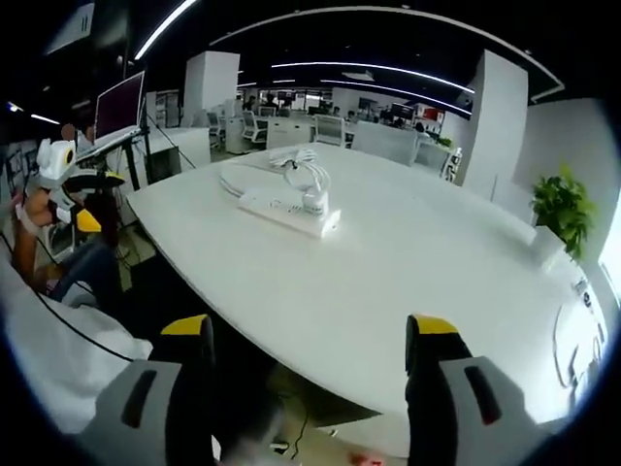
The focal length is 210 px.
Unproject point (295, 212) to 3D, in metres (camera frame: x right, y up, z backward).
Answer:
(-0.026, 0.037, -0.383)

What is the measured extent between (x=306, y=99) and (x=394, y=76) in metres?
2.423

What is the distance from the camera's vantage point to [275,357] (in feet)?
0.602

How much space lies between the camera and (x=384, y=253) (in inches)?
13.53

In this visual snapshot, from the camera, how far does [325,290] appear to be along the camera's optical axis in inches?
10.43

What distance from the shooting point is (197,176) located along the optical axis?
59.2 cm

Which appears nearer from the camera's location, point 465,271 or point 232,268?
point 232,268

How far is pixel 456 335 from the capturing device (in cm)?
7.1

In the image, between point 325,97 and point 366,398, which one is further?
point 325,97

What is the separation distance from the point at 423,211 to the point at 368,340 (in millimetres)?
452

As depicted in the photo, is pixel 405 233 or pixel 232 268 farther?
pixel 405 233

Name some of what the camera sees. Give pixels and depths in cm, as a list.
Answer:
- strip (289, 212): 38.6 cm

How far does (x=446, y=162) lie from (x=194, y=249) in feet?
8.094

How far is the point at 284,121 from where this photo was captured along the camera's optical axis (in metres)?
2.850

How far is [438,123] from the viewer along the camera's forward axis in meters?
3.881

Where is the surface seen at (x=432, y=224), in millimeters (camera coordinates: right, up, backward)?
(317, 18, -461)

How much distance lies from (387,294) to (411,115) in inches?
207.51

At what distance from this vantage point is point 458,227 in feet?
1.536
